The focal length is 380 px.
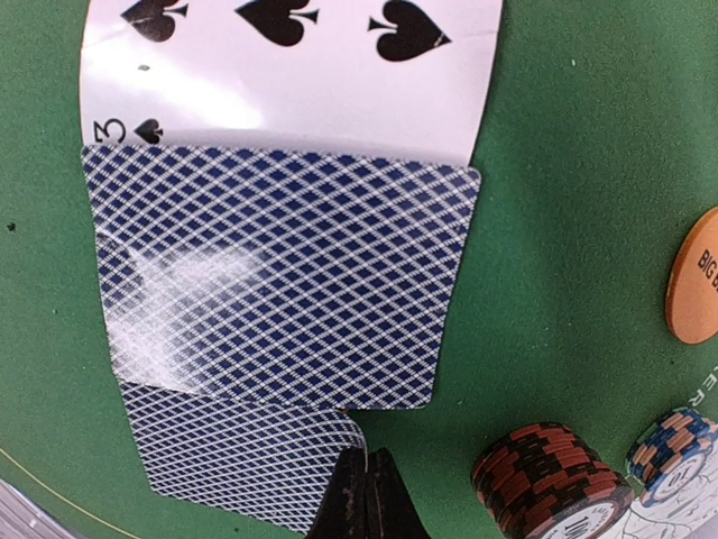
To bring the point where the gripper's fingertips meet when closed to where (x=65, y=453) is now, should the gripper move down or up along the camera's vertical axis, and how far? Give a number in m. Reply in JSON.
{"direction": "down", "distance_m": 0.019}

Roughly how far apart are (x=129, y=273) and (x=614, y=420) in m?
0.16

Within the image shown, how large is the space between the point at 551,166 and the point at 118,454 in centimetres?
15.7

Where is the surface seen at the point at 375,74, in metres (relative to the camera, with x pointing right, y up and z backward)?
(0.003, 0.036, -0.065)

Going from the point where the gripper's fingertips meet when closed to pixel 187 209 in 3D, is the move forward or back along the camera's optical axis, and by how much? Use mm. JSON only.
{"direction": "back", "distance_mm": 21}

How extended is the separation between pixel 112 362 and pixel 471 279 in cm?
9.4

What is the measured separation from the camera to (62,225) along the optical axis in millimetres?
75

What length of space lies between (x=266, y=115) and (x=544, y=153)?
0.06 metres

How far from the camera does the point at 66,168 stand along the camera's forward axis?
7.1 cm

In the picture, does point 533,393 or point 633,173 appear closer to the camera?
point 633,173

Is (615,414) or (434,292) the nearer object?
(434,292)

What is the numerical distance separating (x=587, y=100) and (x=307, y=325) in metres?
0.08

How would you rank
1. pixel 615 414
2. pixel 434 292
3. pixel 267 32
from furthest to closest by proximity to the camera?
pixel 615 414, pixel 434 292, pixel 267 32

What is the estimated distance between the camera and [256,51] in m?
0.06

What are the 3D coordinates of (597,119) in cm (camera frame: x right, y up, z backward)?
(5.5, 3.4, -7.3)

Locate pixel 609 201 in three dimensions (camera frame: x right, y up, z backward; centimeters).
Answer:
(6.2, 1.6, -8.1)

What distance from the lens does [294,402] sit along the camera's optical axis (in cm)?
9.1

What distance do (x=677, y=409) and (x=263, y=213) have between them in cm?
16.9

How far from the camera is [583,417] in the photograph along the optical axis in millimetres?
108

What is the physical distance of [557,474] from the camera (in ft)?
0.28

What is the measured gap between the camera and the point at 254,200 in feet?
0.24

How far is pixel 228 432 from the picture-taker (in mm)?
96

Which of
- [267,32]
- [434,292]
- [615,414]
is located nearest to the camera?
[267,32]

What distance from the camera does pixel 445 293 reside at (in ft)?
0.28

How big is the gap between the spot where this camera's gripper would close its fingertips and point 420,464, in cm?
2.5

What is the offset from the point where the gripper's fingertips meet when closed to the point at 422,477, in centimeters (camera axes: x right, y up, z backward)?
(1.9, -1.7, -1.9)
